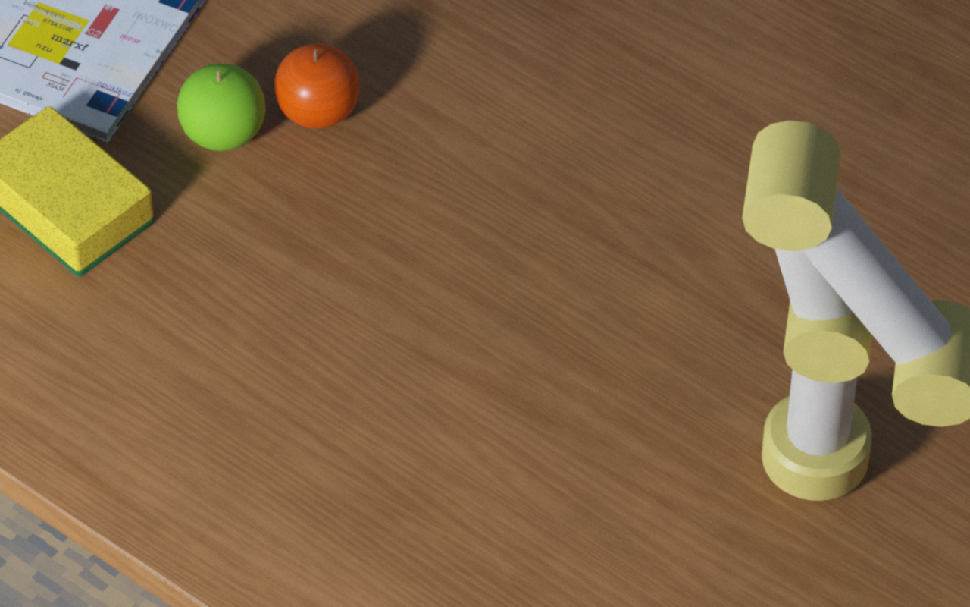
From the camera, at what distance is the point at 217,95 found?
2825mm

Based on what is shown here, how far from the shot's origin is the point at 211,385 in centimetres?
273.9

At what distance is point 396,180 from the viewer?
2.85 meters

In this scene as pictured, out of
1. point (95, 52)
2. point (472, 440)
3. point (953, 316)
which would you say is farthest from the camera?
point (95, 52)

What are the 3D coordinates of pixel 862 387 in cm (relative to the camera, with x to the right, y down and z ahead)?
(26.1, 5.8, 273.8)

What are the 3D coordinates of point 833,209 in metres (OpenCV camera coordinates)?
(0.216, -0.058, 2.460)

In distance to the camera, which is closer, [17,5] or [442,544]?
[442,544]

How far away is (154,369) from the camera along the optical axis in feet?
9.02

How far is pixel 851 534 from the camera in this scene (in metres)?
2.66

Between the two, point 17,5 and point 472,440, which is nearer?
point 472,440

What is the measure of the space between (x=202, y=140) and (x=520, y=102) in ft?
0.78

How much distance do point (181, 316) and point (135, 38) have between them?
253 mm

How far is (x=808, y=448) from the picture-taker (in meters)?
2.65

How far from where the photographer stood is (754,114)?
113.72 inches

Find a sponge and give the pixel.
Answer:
(70, 192)

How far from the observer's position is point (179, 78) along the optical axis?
2909 millimetres

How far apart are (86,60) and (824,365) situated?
653 mm

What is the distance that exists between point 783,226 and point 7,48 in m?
0.72
